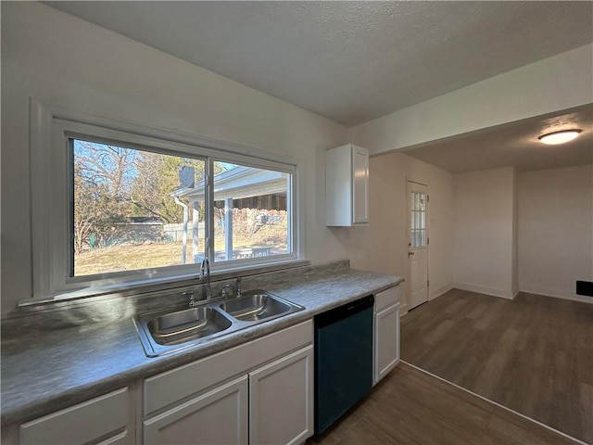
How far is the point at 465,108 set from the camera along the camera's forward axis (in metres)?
1.93

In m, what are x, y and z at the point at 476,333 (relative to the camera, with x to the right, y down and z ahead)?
(2.28, 1.40, 2.98)

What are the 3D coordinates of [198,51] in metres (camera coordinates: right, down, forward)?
(-0.64, -1.12, 1.54)

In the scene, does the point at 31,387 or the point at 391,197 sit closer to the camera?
the point at 31,387

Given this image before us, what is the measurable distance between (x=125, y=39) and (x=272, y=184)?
4.49ft

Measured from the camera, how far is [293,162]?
2.25 metres

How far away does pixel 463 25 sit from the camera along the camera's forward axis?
1.32 metres

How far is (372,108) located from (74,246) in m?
2.56

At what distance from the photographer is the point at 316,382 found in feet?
5.07

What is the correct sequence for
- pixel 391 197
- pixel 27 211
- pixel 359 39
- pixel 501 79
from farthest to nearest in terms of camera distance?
1. pixel 391 197
2. pixel 501 79
3. pixel 359 39
4. pixel 27 211

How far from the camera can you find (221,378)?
3.72 ft

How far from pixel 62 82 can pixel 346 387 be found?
8.42 ft

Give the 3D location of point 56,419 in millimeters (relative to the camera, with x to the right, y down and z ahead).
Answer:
(-803, 660, 790)

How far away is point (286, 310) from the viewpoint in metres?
1.58

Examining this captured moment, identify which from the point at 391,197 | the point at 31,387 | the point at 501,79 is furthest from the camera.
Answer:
the point at 391,197

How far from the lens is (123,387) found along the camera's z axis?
91cm

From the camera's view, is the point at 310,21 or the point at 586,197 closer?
the point at 310,21

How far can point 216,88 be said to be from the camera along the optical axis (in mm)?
1771

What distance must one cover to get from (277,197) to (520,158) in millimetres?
4082

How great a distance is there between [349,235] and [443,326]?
1874 mm

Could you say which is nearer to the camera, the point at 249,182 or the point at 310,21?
the point at 310,21

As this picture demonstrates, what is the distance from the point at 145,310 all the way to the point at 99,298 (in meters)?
0.24

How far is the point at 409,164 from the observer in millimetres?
3701
